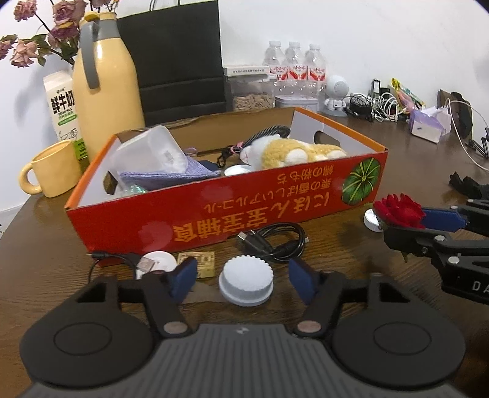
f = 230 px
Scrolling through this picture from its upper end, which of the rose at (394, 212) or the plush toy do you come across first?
The plush toy

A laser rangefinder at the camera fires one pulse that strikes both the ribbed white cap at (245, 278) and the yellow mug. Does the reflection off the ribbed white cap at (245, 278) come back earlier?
Yes

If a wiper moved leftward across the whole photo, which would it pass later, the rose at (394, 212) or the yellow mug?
The yellow mug

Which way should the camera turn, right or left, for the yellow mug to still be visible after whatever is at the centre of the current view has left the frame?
Left

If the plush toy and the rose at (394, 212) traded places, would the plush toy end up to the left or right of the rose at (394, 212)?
Right

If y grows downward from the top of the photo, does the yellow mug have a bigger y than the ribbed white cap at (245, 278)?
No

